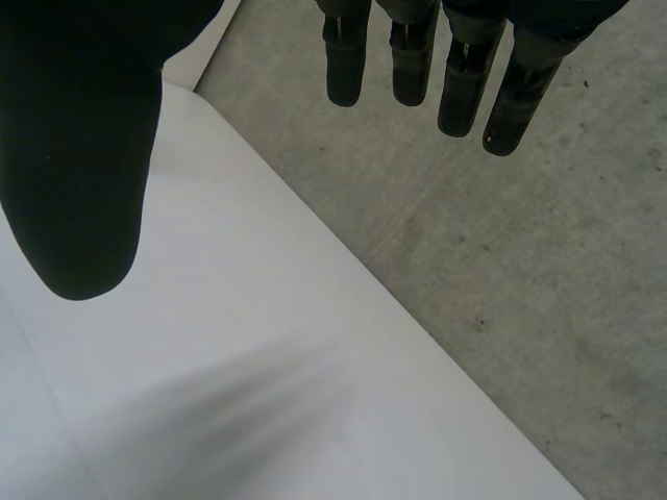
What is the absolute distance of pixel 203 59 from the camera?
0.892 meters

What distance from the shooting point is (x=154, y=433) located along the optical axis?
27.6cm

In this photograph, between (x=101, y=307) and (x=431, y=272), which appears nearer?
(x=101, y=307)

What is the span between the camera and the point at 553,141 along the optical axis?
585 mm

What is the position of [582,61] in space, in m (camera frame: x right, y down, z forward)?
(0.350, -0.256, 0.563)

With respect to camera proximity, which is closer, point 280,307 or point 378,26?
point 280,307

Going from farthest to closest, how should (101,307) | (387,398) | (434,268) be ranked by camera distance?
(434,268), (387,398), (101,307)

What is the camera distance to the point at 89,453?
0.803ft

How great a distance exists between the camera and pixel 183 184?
0.567 metres

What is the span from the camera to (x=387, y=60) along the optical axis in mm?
709

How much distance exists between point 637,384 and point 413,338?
0.301 metres

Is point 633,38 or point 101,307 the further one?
point 633,38

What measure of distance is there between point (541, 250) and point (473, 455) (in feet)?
0.990

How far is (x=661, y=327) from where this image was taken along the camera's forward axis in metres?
0.531

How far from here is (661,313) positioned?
0.530m

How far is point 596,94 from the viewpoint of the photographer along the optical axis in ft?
1.826

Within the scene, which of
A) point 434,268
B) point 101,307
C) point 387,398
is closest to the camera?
point 101,307

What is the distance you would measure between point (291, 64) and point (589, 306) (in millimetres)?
673

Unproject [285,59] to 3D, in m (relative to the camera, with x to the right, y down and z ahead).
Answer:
(-0.090, -0.375, 0.820)

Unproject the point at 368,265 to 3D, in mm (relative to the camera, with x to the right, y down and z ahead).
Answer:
(69, 33, 742)

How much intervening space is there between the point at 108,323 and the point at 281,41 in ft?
2.279

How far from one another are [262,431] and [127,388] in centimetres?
10.8

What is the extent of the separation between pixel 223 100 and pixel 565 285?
2.494 feet
